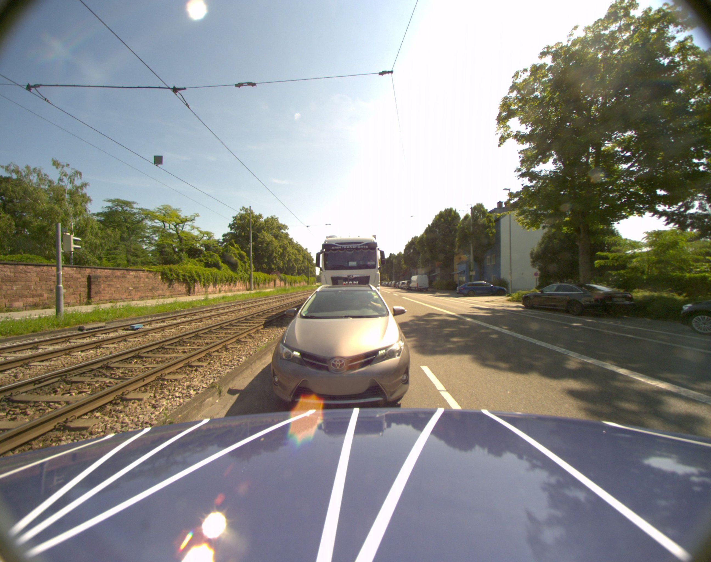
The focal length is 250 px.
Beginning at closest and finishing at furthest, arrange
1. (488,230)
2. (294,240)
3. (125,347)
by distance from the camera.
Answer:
(125,347) → (488,230) → (294,240)

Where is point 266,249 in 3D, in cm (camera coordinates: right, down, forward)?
(-1739, -665, 4795)

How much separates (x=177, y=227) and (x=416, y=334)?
154 feet

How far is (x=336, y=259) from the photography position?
12.2 m

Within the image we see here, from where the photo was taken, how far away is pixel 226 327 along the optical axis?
8951 mm

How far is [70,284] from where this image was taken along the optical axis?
12586mm

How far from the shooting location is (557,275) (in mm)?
19996

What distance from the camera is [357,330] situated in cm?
356

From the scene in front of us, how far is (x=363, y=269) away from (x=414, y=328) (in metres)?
3.15

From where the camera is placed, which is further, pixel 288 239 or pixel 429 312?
pixel 288 239

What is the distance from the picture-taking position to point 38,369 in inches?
193

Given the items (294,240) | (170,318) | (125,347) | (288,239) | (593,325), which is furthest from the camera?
(294,240)

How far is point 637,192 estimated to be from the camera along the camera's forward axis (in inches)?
560

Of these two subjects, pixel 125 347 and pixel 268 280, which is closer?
pixel 125 347

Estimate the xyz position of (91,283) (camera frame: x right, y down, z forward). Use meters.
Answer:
(-14.31, -0.03, 13.48)

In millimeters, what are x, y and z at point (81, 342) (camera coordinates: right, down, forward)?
(-7752, 1662, 7029)

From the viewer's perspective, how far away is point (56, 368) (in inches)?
194

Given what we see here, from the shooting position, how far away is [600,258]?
55.1 ft

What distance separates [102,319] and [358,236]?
10206 mm

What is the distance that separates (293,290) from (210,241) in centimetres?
2099

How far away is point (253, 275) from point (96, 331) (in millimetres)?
27050

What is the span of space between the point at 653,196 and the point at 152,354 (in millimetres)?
20818

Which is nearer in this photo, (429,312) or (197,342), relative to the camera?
(197,342)
